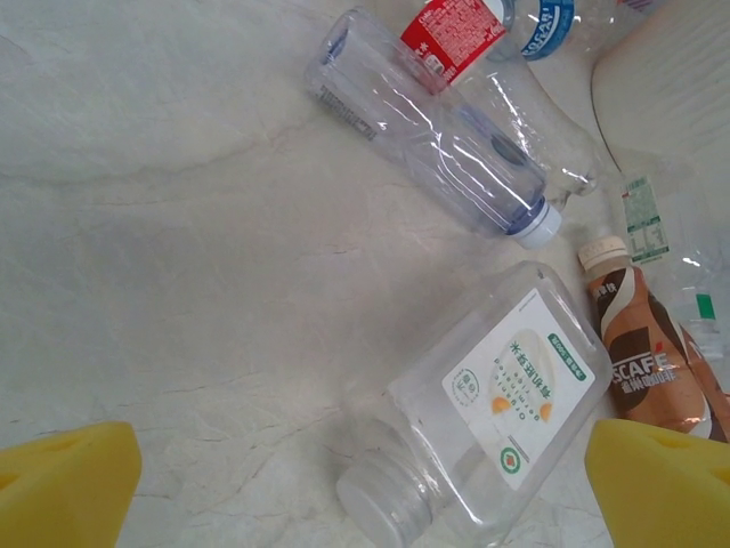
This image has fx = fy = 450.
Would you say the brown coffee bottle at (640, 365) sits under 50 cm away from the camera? Yes.
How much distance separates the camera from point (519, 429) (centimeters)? It's about 20.9 cm away.
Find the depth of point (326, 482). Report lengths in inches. About 8.3 in from the camera.
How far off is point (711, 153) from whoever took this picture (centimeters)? Roughly 36.8 cm.
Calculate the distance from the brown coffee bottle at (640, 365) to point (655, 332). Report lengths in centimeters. Somewhere around 2.4 cm.
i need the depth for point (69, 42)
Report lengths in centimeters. Maybe 21.6 cm.
